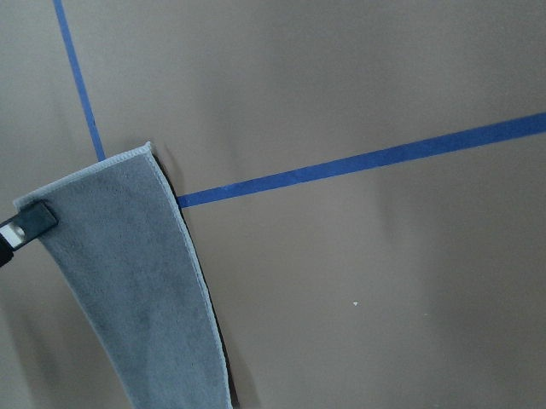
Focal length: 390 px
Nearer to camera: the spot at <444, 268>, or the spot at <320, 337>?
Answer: The spot at <444, 268>
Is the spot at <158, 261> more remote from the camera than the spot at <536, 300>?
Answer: Yes
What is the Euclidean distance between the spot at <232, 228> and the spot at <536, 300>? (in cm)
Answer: ~20.2 centimeters
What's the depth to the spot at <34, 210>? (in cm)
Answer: ~35.5 centimeters
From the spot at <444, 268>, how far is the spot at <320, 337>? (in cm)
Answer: ~10.4 centimeters
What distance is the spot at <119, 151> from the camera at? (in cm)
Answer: ~34.4 centimeters
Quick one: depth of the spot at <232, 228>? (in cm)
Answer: ~30.6 centimeters
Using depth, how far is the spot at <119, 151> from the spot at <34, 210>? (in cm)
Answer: ~9.8 centimeters
